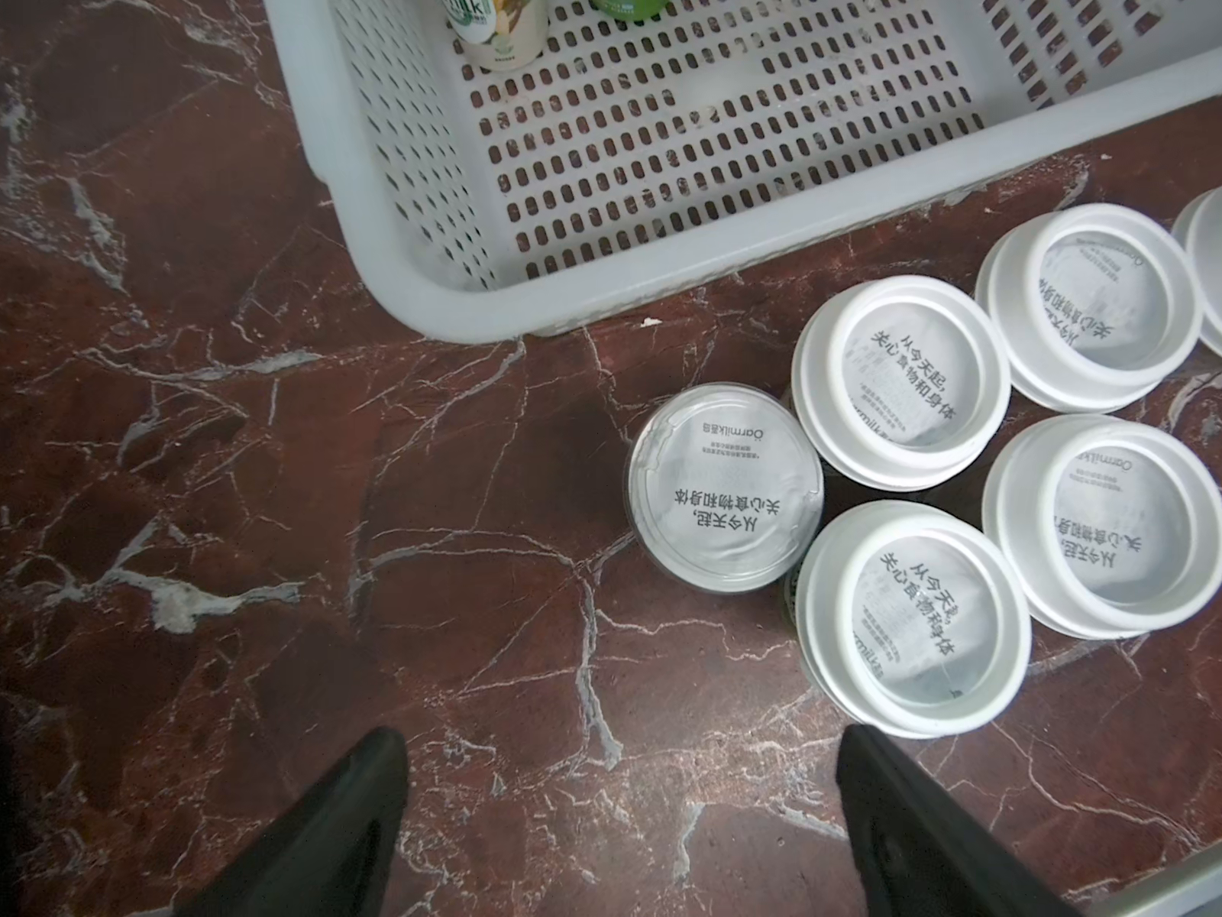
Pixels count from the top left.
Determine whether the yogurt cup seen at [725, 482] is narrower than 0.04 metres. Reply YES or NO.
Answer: NO.
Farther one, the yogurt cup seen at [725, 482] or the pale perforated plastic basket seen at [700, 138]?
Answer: The pale perforated plastic basket.
